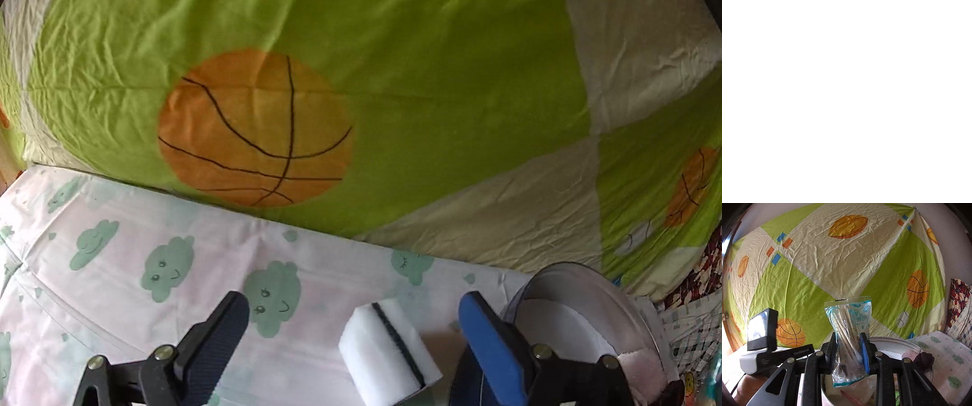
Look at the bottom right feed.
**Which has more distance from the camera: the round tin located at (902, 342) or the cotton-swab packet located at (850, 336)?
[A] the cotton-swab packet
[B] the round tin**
B

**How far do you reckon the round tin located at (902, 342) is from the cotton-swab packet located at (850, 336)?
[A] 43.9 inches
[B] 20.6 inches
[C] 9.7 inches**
C

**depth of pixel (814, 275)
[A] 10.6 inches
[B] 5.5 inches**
A

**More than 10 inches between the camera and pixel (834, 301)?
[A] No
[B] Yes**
A

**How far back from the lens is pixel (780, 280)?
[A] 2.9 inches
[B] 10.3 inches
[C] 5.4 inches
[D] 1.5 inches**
B

